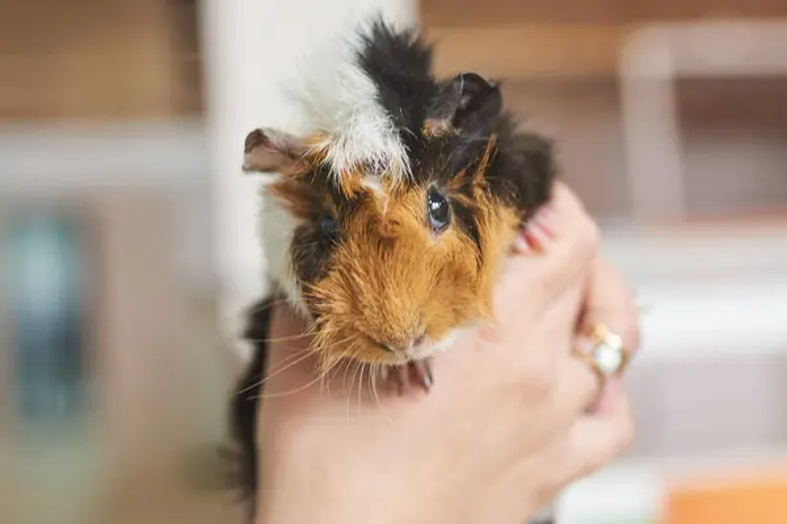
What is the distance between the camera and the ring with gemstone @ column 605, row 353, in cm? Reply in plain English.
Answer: Along the camera's viewing axis, the ring with gemstone @ column 605, row 353 is 38.4 centimetres out.
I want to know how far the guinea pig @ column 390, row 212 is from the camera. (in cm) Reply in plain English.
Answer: The camera is separated from the guinea pig @ column 390, row 212 by 30.1 centimetres.
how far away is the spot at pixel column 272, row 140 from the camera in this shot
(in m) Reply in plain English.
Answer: Looking through the camera, the spot at pixel column 272, row 140 is about 0.310 metres away.
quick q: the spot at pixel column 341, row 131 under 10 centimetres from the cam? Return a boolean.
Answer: false
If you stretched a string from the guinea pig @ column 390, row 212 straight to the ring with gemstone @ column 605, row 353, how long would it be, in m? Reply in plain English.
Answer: The Euclidean distance from the guinea pig @ column 390, row 212 to the ring with gemstone @ column 605, row 353 measures 0.112 metres.
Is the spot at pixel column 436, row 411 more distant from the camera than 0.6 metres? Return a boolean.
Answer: false
